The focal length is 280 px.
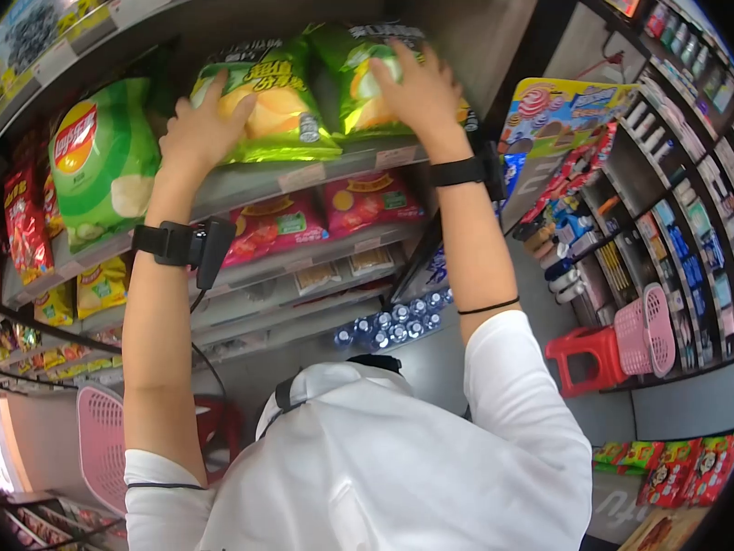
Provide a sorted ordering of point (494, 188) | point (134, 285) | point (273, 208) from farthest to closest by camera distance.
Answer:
point (273, 208), point (494, 188), point (134, 285)

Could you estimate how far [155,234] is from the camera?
7.12 inches

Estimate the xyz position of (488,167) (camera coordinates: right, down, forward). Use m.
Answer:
(0.132, -0.115, 0.269)

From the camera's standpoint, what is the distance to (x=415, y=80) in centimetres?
25.1

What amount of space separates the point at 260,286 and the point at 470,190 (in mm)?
607

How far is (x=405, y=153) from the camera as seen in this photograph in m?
0.344

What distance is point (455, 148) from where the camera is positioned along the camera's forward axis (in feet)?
0.849

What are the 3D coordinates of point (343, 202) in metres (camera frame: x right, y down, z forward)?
(-0.043, -0.135, 0.514)

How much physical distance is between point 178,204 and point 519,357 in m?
0.323

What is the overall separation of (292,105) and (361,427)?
1.113ft

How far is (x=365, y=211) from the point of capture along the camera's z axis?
0.527 meters

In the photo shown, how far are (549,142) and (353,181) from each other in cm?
36.2

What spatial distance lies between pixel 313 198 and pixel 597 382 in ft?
5.225

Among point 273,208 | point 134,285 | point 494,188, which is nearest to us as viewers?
point 134,285

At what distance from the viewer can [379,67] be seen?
25.6cm

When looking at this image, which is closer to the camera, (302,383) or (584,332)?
(302,383)

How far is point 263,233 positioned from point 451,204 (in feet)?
1.099

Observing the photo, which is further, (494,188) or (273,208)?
(273,208)

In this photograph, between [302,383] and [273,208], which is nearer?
[302,383]

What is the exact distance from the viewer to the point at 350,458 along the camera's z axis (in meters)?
0.191

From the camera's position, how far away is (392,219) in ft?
1.821

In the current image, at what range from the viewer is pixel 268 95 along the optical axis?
253mm

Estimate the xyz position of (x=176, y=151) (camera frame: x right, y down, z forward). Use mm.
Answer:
(-173, -112, 198)
